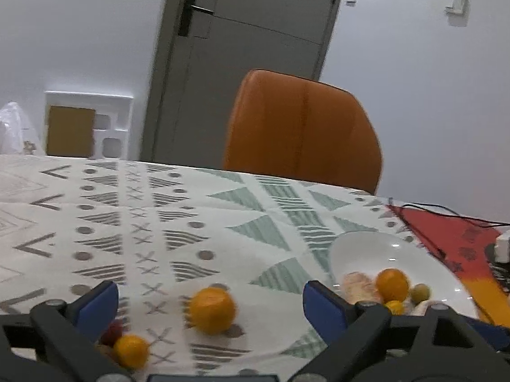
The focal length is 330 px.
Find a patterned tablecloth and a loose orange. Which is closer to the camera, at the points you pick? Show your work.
Patterned tablecloth: at (5, 230), depth ≈ 30.2 cm
Loose orange: at (212, 309), depth ≈ 24.7 cm
Depths: 24.7 < 30.2
Closer to the camera: loose orange
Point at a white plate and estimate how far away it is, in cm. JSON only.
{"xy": [373, 252], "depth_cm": 37.4}
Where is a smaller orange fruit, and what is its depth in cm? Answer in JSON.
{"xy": [131, 351], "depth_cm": 21.0}
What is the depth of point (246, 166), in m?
0.71
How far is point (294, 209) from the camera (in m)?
0.47
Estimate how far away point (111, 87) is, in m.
1.51
